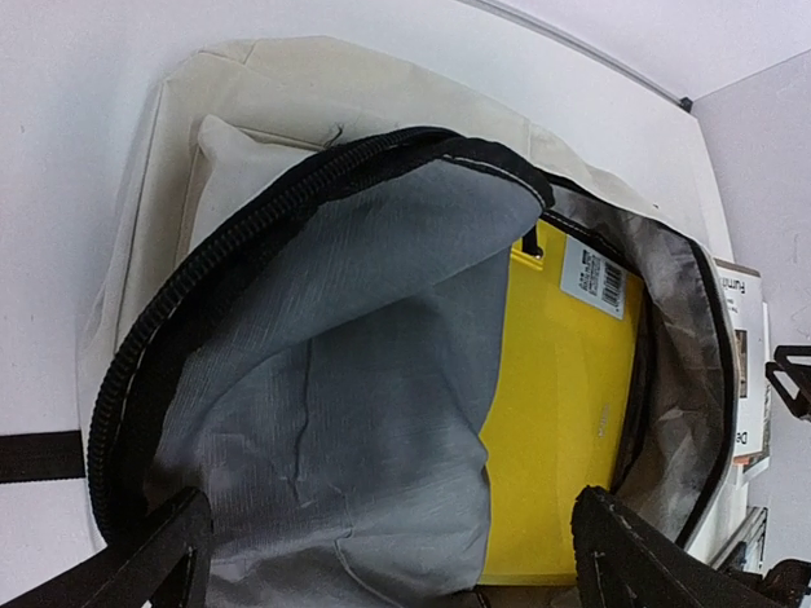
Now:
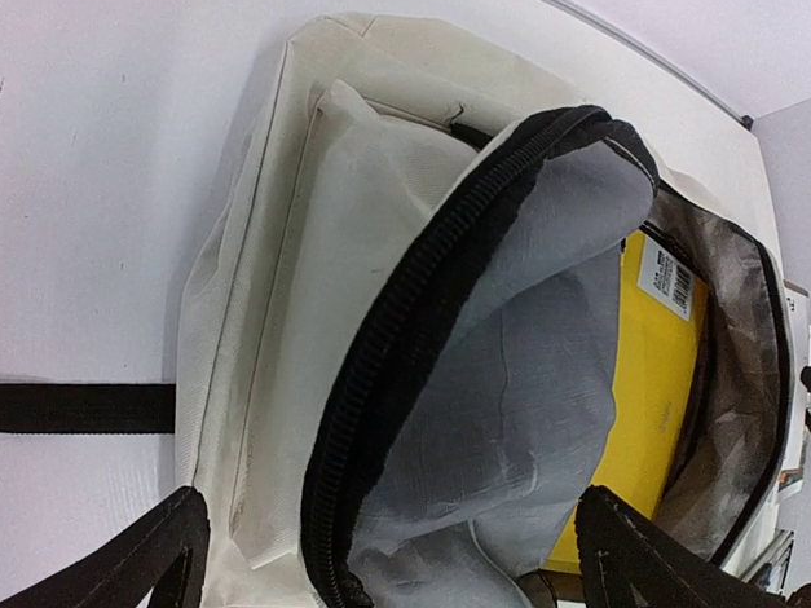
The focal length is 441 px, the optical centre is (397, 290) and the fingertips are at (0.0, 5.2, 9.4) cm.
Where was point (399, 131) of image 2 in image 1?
[261, 164]
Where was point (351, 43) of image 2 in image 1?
[231, 73]
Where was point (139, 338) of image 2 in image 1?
[53, 387]
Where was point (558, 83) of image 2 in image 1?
[458, 88]
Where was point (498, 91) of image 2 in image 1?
[386, 105]
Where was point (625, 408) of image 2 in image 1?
[555, 418]
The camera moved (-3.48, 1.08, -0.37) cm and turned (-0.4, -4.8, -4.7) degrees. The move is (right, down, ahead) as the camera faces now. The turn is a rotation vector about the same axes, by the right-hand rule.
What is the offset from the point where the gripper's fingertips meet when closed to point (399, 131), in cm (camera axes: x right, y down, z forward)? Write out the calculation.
Same point in image 1: (261, 164)
Lens distortion: small
Corrected for the turn = (261, 164) rotated by (0.4, 4.8, 4.7) degrees = (311, 154)
Shift in x = 311 - 399 = -88 px
Pixels from centre = 311 - 397 = -86 px
Depth = (focal length * move right - pixels from centre * move ahead) / shift = (441 * (-3.48) - (-86) * (-0.37)) / (-88) = (-1534.68 - 31.82) / (-88) = -1566.5 / (-88) = 17.8 cm
Right of the camera ~ 0.1 cm
Down from the camera ~ -6.7 cm
Offset = (right, down, depth) - fingertips = (0.1, -6.7, 17.8) - (0.0, 5.2, 9.4) = (0.1, -11.9, 8.4) cm
Between the fingers? no
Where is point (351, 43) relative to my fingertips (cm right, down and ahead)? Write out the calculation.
Same point in image 1: (231, 73)
Lens distortion: too large to triangulate
Estimated depth ~ 20.3 cm
Right of the camera ~ -2.4 cm
Down from the camera ~ -12.8 cm
Offset = (right, down, depth) - fingertips = (-2.4, -12.8, 20.3) - (0.0, 5.2, 9.4) = (-2.4, -18.0, 10.9) cm
Between the fingers? no
